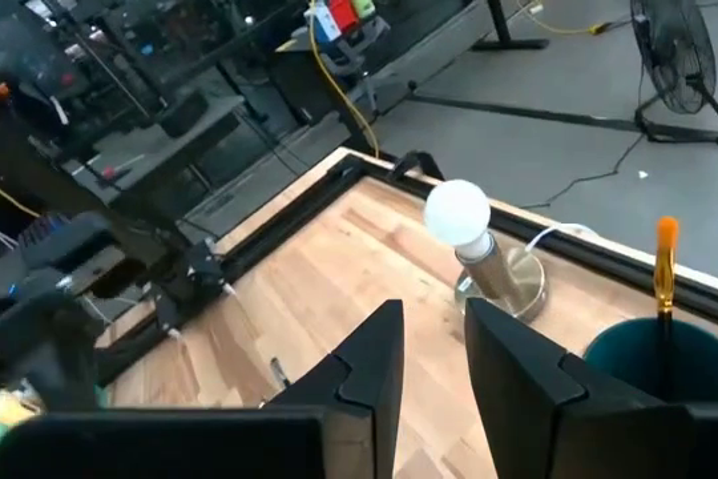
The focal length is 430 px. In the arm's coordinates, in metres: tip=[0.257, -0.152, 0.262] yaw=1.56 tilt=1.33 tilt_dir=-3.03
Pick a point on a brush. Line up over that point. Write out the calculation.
Brush: at (666, 226)
Spot straight below the gripper: below the image
Gap right in the image ≈ 0.097 m
Gap up in the image ≈ 0.116 m
Image right, in the arm's axes = (cos(yaw), sin(yaw)) = (cos(1.56), sin(1.56)) = (0.011, 1.000)
Image up, in the arm's axes = (-sin(yaw), cos(yaw)) = (-1.000, 0.011)
Move = gap right × image right + gap up × image up = 0.097 × (0.011, 1.000) + 0.116 × (-1.000, 0.011) = (-0.115, 0.098) m
New position = tip + move = (0.257, -0.152) + (-0.115, 0.098) = (0.142, -0.054) m
Distance to move = √((-0.115)² + 0.098²) = 0.151 m
Lined up before moving (within 0.02 m)? 0.151 ≥ 0.02, so no
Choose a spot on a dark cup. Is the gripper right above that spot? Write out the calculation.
Dark cup: at (708, 371)
Spot straight below the gripper: below the image
Gap right in the image ≈ 0.091 m
Gap up in the image ≈ 0.073 m
Image right, in the arm's axes = (cos(yaw), sin(yaw)) = (cos(1.56), sin(1.56)) = (0.011, 1.000)
Image up, in the arm's axes = (-sin(yaw), cos(yaw)) = (-1.000, 0.011)
Move = gap right × image right + gap up × image up = 0.091 × (0.011, 1.000) + 0.073 × (-1.000, 0.011) = (-0.072, 0.092) m
New position = tip + move = (0.257, -0.152) + (-0.072, 0.092) = (0.185, -0.060) m
Distance to move = √((-0.072)² + 0.092²) = 0.117 m
Lined up (within 0.02 m)? 0.117 ≥ 0.02, so no
